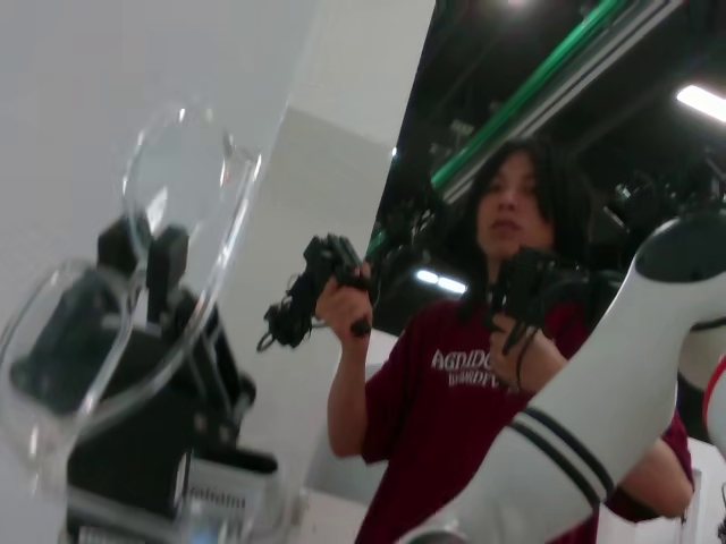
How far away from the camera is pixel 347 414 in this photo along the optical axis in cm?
107.0

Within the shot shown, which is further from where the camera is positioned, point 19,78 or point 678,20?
point 678,20

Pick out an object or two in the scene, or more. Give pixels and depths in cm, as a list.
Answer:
- red shirt [478,396]: 98.7 cm

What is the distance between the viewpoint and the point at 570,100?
363.2 centimetres

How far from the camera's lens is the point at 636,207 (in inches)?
42.59

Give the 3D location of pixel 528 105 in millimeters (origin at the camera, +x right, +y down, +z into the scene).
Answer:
(958, -942, 3860)

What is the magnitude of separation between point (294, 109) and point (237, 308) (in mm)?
638

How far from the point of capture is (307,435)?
6.325 feet

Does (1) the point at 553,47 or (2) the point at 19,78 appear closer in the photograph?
(2) the point at 19,78

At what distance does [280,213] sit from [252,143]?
1171 millimetres

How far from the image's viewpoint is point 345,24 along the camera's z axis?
2.228 metres

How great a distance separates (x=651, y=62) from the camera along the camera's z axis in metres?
4.046

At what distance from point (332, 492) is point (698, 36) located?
3241mm

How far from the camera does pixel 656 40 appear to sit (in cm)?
389.5

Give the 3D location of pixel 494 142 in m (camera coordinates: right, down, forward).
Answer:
(0.846, -0.814, 4.234)

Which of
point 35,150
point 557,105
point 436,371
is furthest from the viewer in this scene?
point 557,105

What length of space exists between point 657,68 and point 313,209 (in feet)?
9.617

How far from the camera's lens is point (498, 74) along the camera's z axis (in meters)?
4.489
